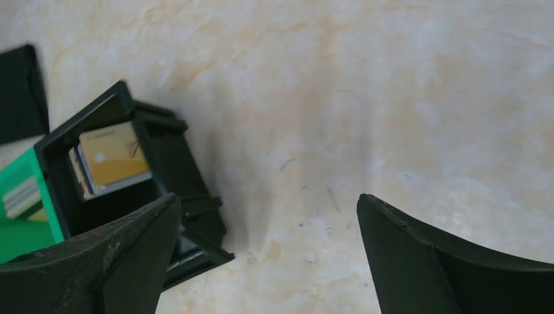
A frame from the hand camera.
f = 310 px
### Can you tell how far the black bin near [180, 162] is from the camera? Answer in a sentence.
That's 29.9 cm.

### I want to know how far point [2, 240] is from the camera. Tell me briefly.
About 32.4 cm.

### Let me know the depth of the worktop near [417, 91]. Tell me briefly.
26.1 cm or so.

### How far would I have to move to get from the black bin near [180, 162] to the worktop near [417, 91] in a straight line? Tell me briefly.
22.7 cm or so.

### Please tell me the depth of point [360, 49] as seen from the camera. Answer in a sentence.
It's roughly 27.7 cm from the lens.

### How far back from the lens is point [380, 101]? Answer in a sentence.
I'd say 27.0 cm.

### Which is the closer of the two, point [102, 236] or point [304, 188]? Answer in a sentence.
The closer one is point [102, 236].

### Estimate the camera's range to point [157, 121]. Tell me briefly.
Approximately 28.0 cm.

